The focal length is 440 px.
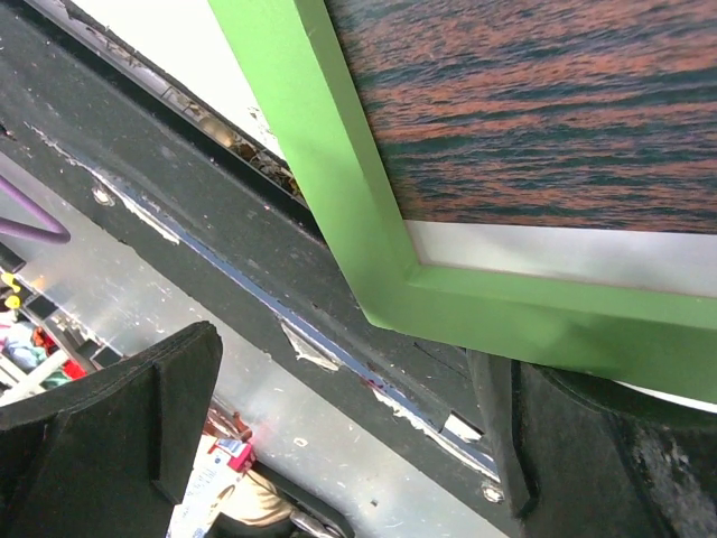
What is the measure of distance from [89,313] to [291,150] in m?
0.502

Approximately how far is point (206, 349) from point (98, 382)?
0.045 metres

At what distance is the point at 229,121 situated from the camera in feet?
0.440

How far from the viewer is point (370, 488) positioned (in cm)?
34.3

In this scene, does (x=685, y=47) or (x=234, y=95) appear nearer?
(x=685, y=47)

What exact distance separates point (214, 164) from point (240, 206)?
18 mm

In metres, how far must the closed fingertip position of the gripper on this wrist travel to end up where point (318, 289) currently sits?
0.032

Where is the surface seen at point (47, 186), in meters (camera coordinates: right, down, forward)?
(-0.191, -0.051, 0.264)

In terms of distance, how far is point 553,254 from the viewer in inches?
3.67

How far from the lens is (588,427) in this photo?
0.237 ft

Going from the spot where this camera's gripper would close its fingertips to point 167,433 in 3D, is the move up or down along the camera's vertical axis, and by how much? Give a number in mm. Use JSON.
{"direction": "down", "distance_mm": 20}

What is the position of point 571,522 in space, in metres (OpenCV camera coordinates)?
(0.038, 0.046, 0.079)

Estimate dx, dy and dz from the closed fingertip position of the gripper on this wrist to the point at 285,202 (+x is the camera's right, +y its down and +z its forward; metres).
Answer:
(-0.021, -0.044, 0.006)

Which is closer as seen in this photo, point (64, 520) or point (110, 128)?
point (64, 520)

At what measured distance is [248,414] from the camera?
39.9cm

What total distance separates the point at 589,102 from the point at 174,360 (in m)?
0.105

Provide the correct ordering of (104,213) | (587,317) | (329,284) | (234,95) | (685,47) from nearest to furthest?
1. (685,47)
2. (587,317)
3. (234,95)
4. (329,284)
5. (104,213)

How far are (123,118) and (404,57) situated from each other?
0.444ft

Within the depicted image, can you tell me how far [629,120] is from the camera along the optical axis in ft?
0.227

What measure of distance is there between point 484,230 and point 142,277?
254 mm

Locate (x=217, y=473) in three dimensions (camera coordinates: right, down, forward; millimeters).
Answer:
(-160, 225, 486)

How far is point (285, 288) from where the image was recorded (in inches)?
7.55

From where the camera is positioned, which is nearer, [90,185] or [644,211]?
[644,211]

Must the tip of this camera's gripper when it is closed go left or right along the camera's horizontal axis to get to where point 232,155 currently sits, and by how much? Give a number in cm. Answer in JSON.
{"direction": "left", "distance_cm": 3.9}

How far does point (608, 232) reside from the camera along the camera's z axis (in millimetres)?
84

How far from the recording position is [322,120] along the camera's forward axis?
90 mm

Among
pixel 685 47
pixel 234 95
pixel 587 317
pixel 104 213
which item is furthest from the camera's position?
pixel 104 213
